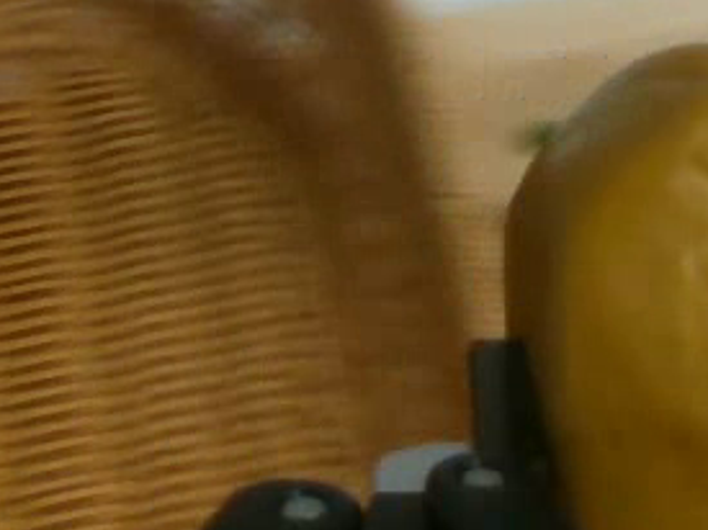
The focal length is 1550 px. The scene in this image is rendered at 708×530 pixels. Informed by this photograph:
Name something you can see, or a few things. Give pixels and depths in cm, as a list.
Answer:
- basket [6,271]: 44.6 cm

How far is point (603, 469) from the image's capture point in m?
0.15

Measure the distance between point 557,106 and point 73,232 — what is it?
143 millimetres

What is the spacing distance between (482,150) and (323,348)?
77mm

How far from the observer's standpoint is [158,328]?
43.6cm

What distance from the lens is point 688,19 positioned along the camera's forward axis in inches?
17.90

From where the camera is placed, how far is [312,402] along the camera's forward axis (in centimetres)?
42.1

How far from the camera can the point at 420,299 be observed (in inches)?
15.68

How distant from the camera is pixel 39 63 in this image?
1.529ft

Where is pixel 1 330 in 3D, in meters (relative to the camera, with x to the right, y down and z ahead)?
(-0.097, 0.018, 0.440)

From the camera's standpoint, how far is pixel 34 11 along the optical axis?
46.4cm

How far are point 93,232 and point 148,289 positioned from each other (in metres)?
0.02

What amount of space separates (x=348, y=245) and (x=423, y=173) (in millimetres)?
37

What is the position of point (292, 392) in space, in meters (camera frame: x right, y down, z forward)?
(-0.016, 0.034, 0.424)

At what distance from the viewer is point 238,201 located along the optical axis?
442 millimetres
